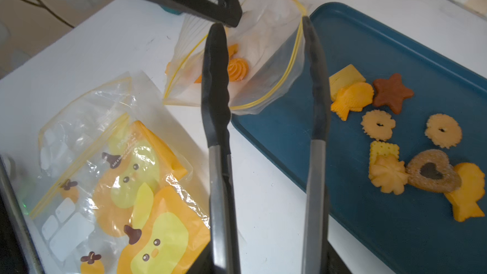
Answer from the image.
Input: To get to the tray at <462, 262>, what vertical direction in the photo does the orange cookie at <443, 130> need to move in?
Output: down
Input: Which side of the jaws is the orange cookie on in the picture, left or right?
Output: right
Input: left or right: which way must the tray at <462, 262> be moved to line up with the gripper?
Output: left
